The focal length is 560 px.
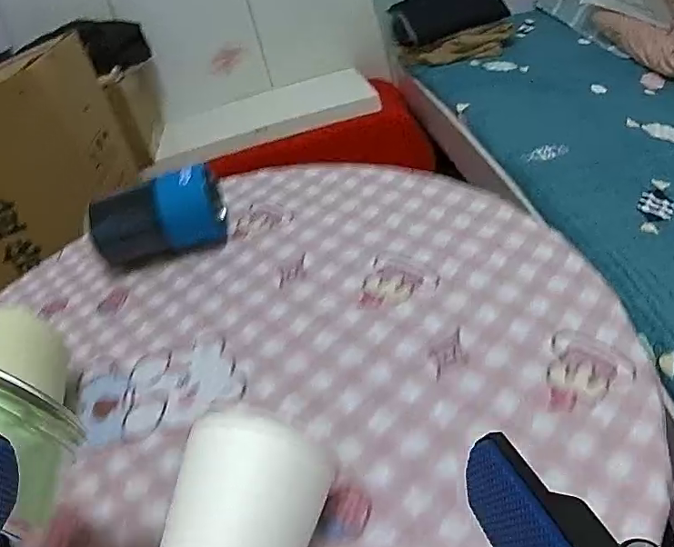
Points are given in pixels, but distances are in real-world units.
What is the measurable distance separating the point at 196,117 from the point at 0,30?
2.240ft

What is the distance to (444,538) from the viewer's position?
23.4 cm

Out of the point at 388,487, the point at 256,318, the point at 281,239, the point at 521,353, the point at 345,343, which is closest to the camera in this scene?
the point at 388,487

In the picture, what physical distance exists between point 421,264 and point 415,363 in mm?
90

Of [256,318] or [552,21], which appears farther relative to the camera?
[552,21]

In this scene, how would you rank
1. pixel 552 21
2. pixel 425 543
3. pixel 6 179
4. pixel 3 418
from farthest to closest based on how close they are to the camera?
pixel 552 21, pixel 6 179, pixel 425 543, pixel 3 418

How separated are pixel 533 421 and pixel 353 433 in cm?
9.6

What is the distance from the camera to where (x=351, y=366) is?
331mm

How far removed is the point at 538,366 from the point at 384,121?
124.0cm

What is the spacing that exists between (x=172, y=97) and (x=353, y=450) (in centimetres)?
159.3

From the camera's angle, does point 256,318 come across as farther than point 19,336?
Yes

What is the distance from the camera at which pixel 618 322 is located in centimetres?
30.7

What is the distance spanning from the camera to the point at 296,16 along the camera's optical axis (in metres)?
1.581

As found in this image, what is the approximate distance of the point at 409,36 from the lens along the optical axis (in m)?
1.412

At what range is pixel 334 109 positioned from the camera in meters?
1.466

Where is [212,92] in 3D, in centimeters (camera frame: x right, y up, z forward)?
(-37.6, 57.1, 166.6)

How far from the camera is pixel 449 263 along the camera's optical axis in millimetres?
386

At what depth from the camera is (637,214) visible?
2.672 ft

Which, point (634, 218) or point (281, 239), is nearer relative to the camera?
point (281, 239)

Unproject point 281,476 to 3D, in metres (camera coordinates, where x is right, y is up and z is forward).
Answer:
(-0.021, -0.082, 0.216)

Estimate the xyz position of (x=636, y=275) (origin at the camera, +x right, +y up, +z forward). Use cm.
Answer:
(42.6, -0.2, 71.3)

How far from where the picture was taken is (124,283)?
45.4 centimetres

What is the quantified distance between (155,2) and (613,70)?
4.246ft
